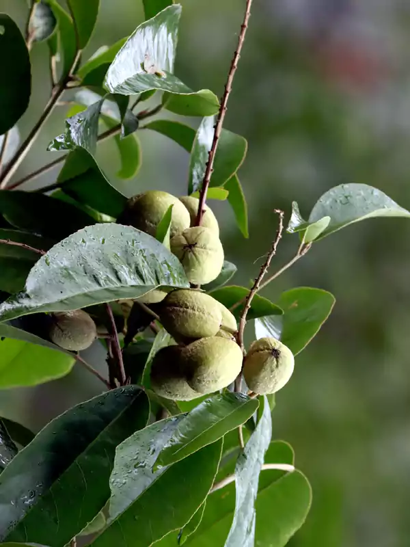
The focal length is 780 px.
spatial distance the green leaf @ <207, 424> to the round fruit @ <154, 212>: 0.079 m
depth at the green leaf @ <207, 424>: 0.258 m
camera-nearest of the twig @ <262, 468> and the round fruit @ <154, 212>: the round fruit
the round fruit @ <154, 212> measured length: 0.024 m
